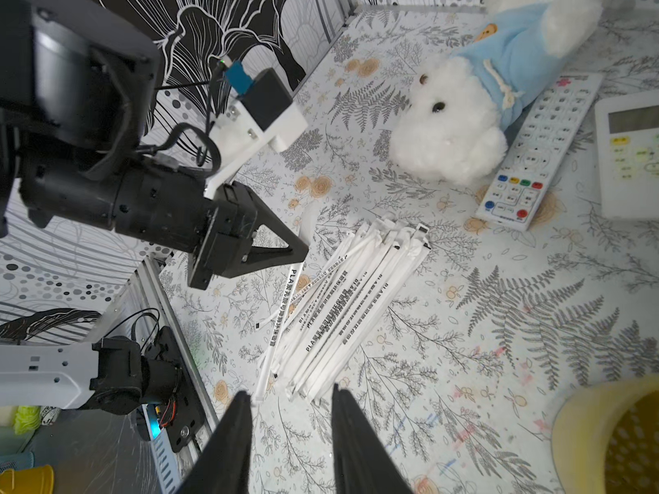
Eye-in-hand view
**Question:** After spinning the image half a turn, is the long remote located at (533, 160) on the left-hand side?
**Answer:** Yes.

**Question:** To grab the long remote, should the gripper head left or right in the camera's view?
**Answer:** Right.

**Question:** Would the soft toy have to move rightward in the picture to reach its centre?
**Answer:** No.

